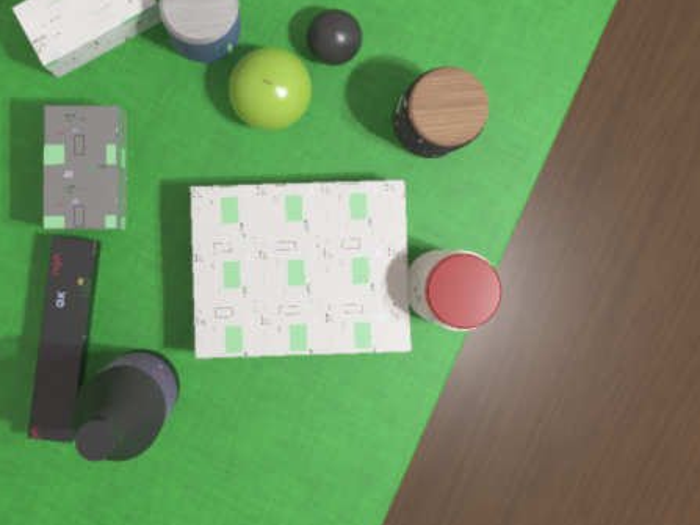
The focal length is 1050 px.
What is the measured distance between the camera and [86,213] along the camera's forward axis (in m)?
0.987

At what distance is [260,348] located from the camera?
3.321 ft

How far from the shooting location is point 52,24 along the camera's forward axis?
98.0cm

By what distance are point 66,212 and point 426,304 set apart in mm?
350

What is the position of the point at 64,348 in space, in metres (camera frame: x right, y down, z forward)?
(-0.279, 0.085, 1.021)

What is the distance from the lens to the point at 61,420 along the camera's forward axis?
3.352ft

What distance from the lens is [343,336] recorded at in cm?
101.9

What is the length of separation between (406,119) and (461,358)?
106.2 cm

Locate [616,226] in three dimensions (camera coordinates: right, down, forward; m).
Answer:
(0.494, -0.068, 2.012)

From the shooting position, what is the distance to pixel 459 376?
1992 millimetres

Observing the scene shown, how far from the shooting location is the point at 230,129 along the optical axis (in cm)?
106.9

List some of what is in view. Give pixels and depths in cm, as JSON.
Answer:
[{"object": "box", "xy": [63, 337], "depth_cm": 102.1}, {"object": "jar", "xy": [440, 112], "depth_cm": 97.0}, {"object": "bottle", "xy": [124, 406], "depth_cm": 83.7}, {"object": "ball", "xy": [334, 36], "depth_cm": 102.0}]

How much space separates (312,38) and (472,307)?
30.6cm

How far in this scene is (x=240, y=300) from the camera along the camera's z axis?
101.0cm
